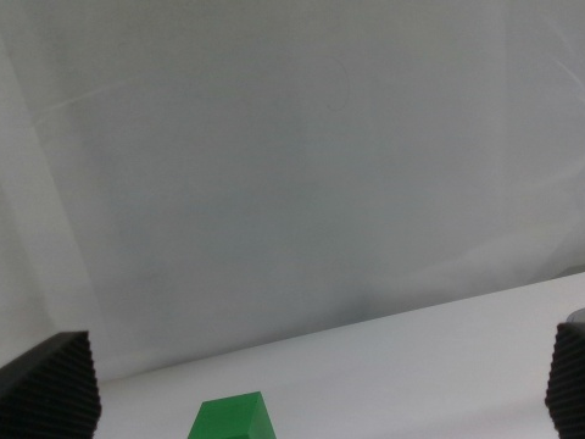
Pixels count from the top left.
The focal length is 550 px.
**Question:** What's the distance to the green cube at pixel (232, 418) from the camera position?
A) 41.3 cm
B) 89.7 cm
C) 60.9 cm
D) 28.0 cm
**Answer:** A

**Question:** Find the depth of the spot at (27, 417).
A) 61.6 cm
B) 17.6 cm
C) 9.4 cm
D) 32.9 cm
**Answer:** C

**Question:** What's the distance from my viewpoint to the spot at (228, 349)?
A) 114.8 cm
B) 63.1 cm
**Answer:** B

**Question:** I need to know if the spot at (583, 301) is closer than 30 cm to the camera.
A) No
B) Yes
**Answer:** A

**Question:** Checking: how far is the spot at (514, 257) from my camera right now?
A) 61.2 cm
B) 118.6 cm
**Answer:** A

